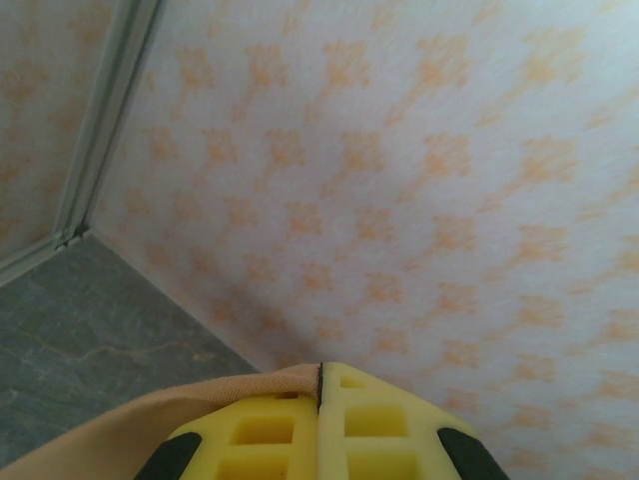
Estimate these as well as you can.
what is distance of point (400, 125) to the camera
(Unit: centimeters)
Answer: 42.3 centimeters
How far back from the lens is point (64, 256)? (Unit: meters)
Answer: 0.603 meters
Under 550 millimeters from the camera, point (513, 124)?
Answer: yes
